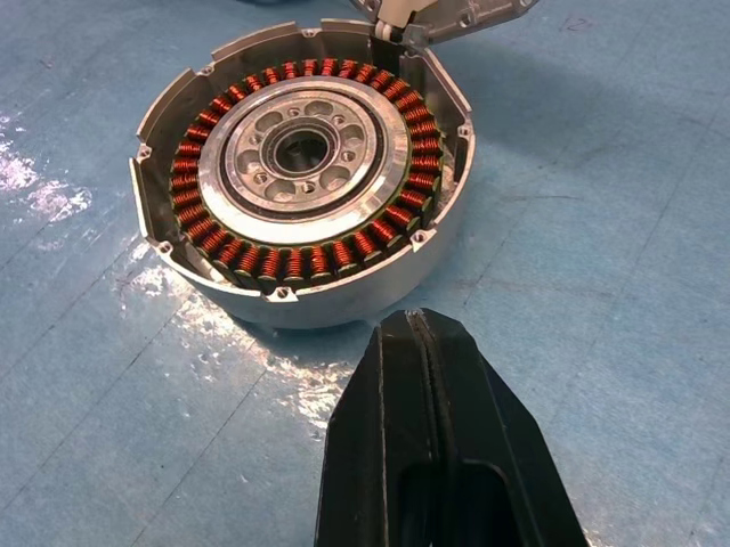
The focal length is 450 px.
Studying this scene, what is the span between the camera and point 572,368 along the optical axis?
0.124 m

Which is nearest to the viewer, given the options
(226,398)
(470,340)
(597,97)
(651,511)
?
(470,340)

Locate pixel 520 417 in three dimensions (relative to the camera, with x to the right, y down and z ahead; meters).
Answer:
(0.024, 0.022, 0.067)

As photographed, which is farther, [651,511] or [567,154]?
[567,154]

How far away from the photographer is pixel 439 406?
6.6 cm

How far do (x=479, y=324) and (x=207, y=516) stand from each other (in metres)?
0.092

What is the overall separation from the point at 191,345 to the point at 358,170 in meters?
0.075

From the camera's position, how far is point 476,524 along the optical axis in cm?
6.0

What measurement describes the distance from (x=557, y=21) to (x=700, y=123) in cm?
6.8

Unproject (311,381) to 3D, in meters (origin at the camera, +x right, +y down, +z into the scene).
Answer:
(-0.014, 0.032, 0.131)

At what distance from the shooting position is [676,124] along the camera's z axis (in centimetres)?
15.3

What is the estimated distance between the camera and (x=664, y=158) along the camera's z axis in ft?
0.484

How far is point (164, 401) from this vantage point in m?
0.134

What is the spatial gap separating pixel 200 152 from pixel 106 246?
0.056 metres

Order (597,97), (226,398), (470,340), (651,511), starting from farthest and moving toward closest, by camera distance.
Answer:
(597,97)
(226,398)
(651,511)
(470,340)

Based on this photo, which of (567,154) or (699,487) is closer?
(699,487)

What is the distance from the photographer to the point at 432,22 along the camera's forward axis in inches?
5.09

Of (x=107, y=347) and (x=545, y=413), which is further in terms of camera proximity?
(x=107, y=347)

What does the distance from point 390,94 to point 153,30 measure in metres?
0.142

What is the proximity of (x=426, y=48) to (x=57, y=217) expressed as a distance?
14.6 cm

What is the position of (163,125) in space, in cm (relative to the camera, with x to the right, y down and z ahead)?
(-6.0, -4.4, 13.6)

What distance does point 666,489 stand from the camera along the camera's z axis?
11.0 centimetres

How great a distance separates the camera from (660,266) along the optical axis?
0.435 ft
